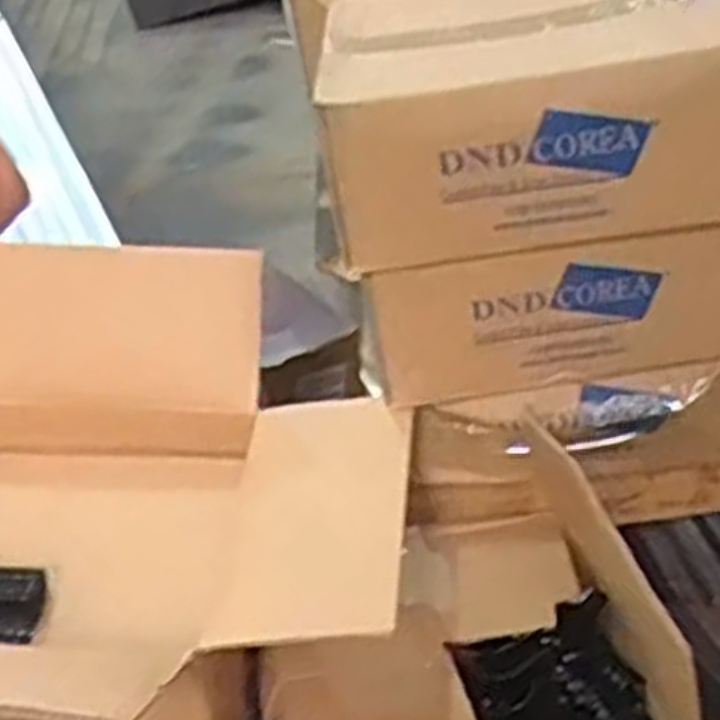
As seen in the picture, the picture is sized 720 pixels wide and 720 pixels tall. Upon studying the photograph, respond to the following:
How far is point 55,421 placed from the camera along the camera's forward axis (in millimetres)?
1026

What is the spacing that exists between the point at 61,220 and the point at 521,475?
715 millimetres

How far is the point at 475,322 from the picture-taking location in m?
0.914

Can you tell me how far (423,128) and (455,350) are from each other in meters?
0.192

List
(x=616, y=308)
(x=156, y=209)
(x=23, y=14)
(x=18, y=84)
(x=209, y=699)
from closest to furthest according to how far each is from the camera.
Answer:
(x=209, y=699), (x=616, y=308), (x=18, y=84), (x=156, y=209), (x=23, y=14)

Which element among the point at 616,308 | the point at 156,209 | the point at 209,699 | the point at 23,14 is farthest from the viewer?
the point at 23,14

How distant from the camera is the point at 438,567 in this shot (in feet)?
3.321

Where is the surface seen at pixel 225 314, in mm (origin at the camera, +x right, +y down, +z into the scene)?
(-115, -38, 1001)

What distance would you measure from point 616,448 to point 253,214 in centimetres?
112.4

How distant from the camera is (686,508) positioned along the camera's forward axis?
110.5 cm

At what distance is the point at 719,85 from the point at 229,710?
57.3 centimetres

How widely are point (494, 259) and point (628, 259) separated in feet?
0.344

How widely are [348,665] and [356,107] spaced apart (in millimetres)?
420

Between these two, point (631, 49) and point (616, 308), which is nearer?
point (631, 49)

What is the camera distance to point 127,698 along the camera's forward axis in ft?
2.262

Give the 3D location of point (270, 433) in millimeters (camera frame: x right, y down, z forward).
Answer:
(-75, 61, 968)

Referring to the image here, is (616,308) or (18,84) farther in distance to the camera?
(18,84)

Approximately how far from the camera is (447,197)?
84.9 cm

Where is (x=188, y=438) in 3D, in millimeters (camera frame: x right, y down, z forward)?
(-147, 67, 1001)

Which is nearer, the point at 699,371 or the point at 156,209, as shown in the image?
the point at 699,371

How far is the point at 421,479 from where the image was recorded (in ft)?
3.444

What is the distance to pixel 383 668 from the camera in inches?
34.97

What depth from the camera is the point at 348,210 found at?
862 millimetres
